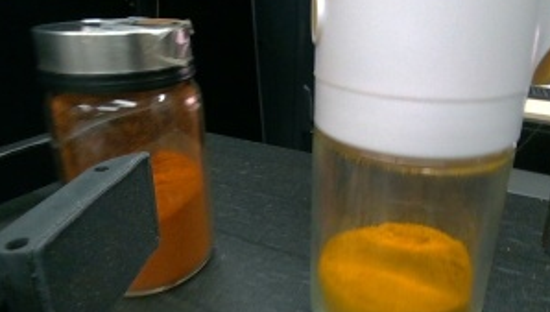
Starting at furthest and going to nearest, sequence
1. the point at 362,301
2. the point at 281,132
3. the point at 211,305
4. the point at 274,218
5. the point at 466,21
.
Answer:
the point at 281,132 > the point at 274,218 > the point at 211,305 > the point at 362,301 > the point at 466,21

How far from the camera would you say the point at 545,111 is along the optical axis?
3.787 ft

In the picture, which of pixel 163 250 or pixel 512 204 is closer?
pixel 163 250

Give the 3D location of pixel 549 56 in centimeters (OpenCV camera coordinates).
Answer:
(7.7, -2.8, 10.5)

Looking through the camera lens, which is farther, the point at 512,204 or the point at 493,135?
the point at 512,204

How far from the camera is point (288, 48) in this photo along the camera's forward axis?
4.806 ft

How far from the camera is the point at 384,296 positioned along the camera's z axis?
0.111 m

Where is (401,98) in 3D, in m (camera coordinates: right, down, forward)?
(0.029, -0.013, 0.090)

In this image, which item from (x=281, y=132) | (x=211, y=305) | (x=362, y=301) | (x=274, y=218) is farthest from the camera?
(x=281, y=132)

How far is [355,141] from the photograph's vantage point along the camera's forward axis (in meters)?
0.099

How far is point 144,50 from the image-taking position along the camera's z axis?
0.139 metres

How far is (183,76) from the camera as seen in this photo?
0.503ft

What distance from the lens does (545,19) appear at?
0.315 ft

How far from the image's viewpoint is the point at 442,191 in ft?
0.319

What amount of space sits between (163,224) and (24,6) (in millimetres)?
1157

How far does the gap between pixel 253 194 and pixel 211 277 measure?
77 millimetres

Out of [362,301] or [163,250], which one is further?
[163,250]

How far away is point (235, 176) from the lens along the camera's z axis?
10.71 inches

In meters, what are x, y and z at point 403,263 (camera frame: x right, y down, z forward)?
(0.035, 0.029, 0.107)

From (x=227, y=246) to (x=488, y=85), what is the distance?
0.476 feet

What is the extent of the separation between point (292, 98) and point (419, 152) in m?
1.456

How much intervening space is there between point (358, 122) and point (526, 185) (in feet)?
5.013

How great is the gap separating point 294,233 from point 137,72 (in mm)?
113
